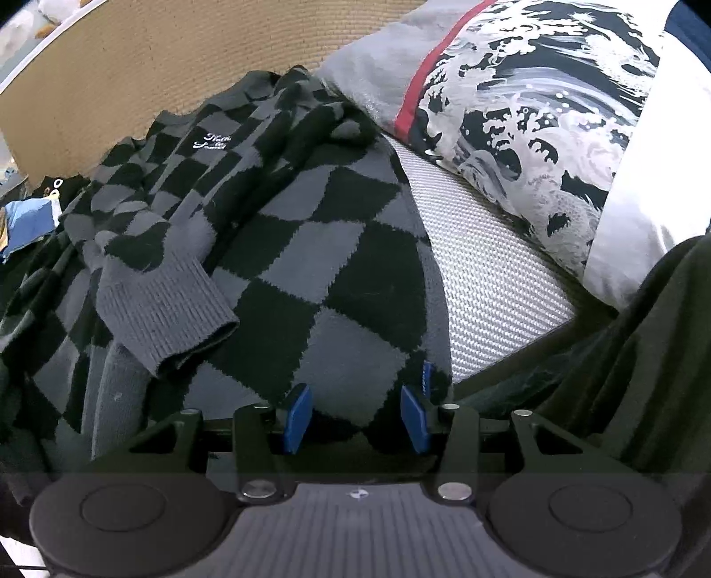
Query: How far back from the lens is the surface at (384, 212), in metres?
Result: about 0.223 m
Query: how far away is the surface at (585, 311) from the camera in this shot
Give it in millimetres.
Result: about 187 mm
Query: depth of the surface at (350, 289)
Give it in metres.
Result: about 0.195 m
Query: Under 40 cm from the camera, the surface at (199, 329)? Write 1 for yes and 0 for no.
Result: 1
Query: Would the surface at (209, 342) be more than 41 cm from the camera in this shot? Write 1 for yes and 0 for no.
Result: 0
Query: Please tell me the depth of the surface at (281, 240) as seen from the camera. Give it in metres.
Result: about 0.245 m
